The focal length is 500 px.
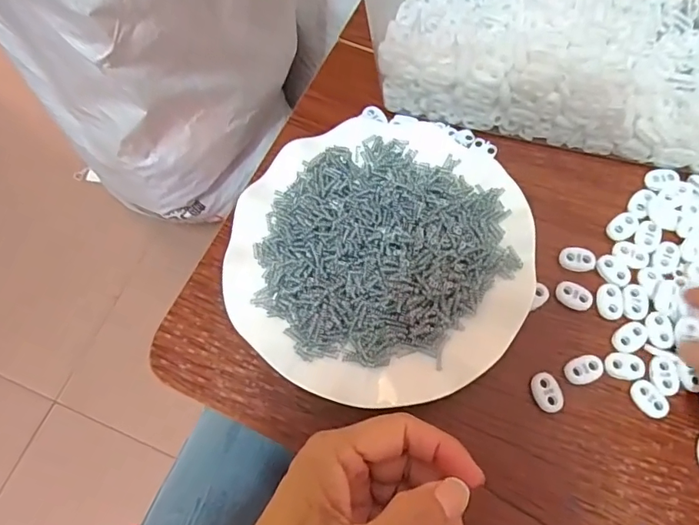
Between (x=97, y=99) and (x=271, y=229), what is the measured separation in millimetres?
393

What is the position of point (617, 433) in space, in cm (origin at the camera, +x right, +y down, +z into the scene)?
(15.6, 9.9, 28.1)

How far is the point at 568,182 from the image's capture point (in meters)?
0.344

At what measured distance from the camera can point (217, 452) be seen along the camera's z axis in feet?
1.397

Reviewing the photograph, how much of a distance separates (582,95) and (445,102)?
0.088m

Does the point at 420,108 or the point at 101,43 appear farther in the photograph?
the point at 101,43

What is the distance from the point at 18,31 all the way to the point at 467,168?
20.26 inches

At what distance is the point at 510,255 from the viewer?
11.92 inches

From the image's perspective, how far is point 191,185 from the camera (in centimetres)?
71.5

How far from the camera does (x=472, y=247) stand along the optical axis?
1.005ft

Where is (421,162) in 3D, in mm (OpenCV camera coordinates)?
(49, -68, 335)

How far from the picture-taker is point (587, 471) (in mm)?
273

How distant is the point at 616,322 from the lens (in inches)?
11.78

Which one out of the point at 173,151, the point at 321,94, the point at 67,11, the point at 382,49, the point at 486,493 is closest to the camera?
the point at 486,493

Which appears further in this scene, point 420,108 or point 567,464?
point 420,108

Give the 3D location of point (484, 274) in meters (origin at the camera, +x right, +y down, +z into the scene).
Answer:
(0.083, 0.007, 0.301)

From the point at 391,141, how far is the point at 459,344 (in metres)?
0.145

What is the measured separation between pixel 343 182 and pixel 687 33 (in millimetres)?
294

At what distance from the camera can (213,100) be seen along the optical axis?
2.197ft

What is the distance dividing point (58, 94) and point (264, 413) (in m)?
0.537

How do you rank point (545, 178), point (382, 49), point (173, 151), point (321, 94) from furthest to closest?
point (173, 151) > point (321, 94) > point (545, 178) > point (382, 49)

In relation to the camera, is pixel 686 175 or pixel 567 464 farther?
pixel 686 175

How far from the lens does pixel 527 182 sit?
1.119ft
